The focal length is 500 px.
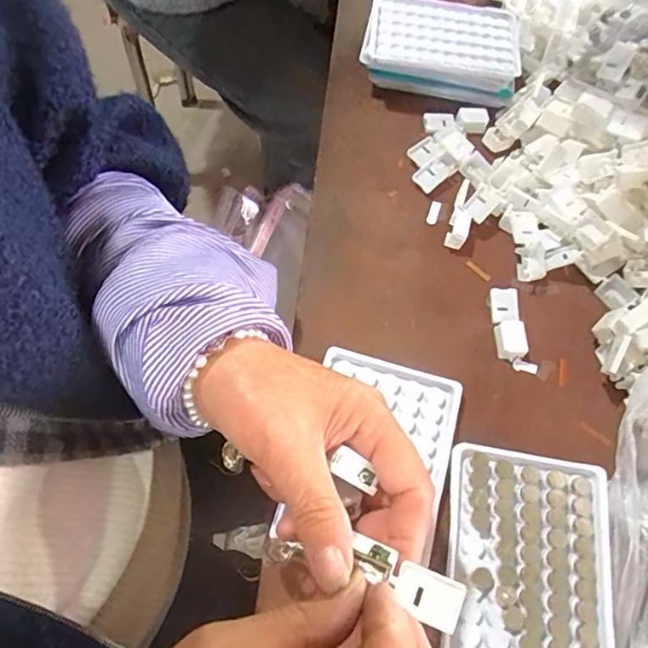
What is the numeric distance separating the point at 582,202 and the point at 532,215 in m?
0.036

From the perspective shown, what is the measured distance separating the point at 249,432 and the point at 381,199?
0.845 feet

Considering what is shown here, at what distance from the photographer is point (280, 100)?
2.791ft

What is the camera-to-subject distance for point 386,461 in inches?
8.79

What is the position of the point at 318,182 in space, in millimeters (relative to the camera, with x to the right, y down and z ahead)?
(-4, -115, 419)

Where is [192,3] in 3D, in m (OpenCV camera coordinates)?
(-0.193, -0.469, 0.773)

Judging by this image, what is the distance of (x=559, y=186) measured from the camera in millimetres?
388

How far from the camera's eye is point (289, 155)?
88.4 cm

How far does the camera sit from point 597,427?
13.37 inches

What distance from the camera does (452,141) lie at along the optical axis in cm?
43.1

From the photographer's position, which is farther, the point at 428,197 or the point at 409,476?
the point at 428,197

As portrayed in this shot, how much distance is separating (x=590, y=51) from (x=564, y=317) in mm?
233

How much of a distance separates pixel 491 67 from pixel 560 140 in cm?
9.6

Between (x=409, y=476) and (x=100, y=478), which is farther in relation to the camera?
(x=100, y=478)

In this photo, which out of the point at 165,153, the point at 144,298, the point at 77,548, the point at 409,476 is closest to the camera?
the point at 409,476

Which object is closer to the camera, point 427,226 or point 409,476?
point 409,476

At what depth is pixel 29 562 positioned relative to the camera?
0.251m

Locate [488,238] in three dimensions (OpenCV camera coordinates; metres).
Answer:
(0.131, -0.067, 0.401)

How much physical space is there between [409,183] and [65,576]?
14.31 inches

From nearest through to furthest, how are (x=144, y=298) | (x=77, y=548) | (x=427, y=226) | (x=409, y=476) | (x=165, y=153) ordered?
(x=409, y=476) → (x=144, y=298) → (x=77, y=548) → (x=165, y=153) → (x=427, y=226)

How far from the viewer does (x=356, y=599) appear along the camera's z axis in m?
0.190

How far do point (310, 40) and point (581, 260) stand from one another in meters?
0.618

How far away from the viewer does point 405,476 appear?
0.220 m
